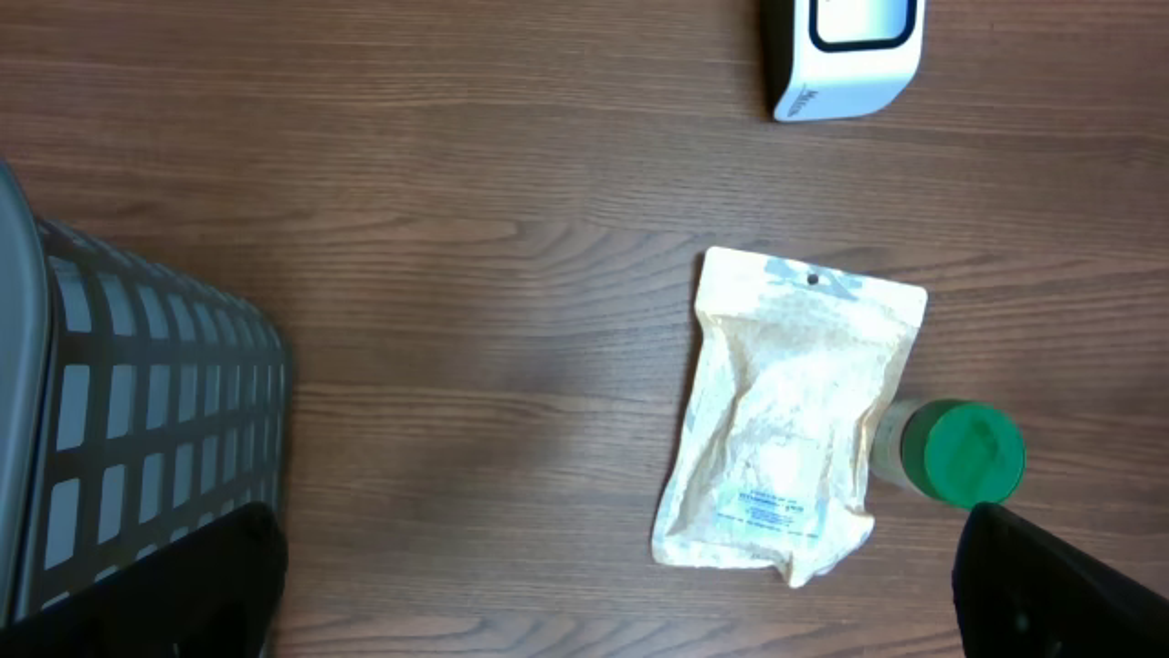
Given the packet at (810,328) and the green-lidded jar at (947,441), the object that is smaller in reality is the green-lidded jar.
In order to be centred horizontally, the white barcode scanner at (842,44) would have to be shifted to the left.
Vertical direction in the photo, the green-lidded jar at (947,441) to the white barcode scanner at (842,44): up.
